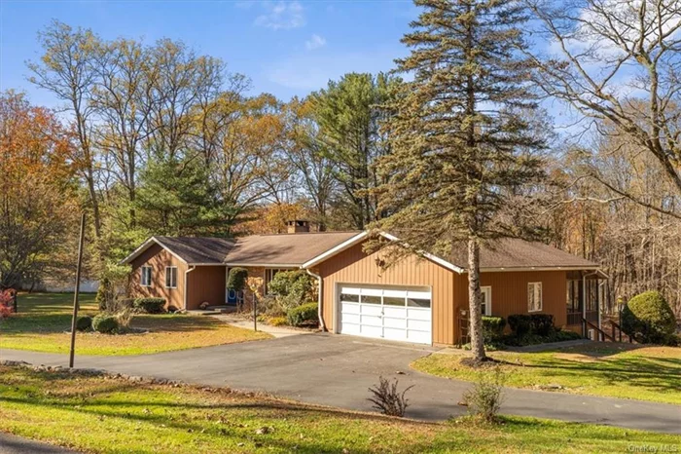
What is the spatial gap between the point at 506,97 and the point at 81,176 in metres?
36.4

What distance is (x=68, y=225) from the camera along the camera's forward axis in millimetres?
29781

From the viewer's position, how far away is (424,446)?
7.00m

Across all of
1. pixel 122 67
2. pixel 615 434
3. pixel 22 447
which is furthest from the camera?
pixel 122 67

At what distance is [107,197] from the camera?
45.3 metres

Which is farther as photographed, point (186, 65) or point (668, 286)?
point (186, 65)

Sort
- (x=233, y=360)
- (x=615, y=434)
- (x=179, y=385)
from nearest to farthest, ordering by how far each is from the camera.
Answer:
(x=615, y=434)
(x=179, y=385)
(x=233, y=360)

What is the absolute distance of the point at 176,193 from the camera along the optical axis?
37.4m

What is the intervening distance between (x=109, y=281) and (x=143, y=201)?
36.1 feet

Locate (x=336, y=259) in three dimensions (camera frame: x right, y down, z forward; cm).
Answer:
(-18, 135, 2291)

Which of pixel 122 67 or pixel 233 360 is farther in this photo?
pixel 122 67

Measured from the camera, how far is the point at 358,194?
56.2ft

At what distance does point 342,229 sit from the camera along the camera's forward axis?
41.7 meters

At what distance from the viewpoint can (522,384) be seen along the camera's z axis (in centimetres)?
1350

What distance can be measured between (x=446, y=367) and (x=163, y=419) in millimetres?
9187

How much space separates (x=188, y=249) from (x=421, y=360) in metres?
19.5

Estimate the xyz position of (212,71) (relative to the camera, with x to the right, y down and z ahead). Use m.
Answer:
(-9.81, -11.90, 42.53)

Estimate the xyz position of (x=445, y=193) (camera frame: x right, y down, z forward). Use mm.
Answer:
(2859, -918, 15156)

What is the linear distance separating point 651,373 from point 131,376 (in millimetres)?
13485

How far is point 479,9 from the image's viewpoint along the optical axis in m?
15.2

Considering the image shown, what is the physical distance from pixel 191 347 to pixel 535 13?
47.2 feet

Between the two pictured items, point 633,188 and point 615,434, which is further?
point 633,188

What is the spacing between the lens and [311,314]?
2397 centimetres
